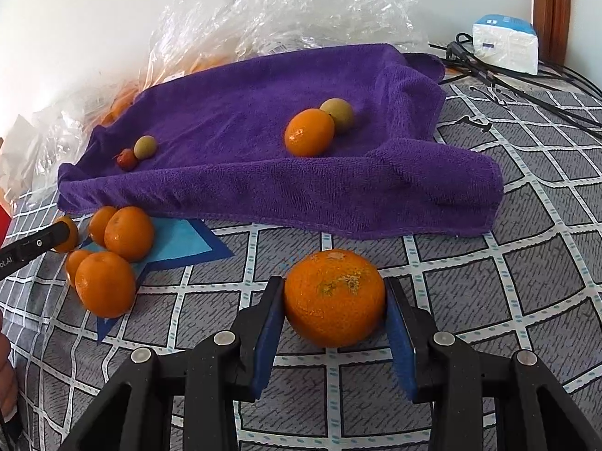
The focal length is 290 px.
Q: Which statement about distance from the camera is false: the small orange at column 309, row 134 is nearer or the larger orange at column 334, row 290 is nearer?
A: the small orange is nearer
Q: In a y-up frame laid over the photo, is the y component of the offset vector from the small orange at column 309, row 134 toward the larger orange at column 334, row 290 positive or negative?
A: negative
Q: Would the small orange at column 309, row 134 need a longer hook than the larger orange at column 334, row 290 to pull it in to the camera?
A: yes
